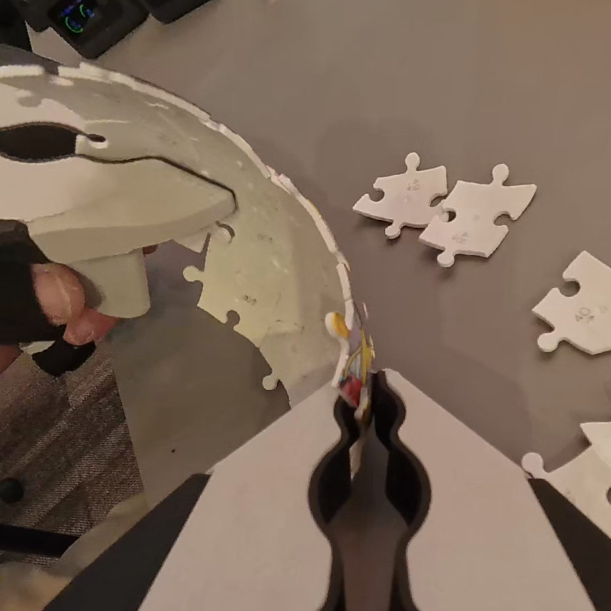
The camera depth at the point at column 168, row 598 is 7 cm.
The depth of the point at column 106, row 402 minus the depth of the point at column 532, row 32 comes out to 129 cm.
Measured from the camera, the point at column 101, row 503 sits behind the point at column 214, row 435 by 111 cm.
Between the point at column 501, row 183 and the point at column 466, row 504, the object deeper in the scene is the point at column 501, row 183.
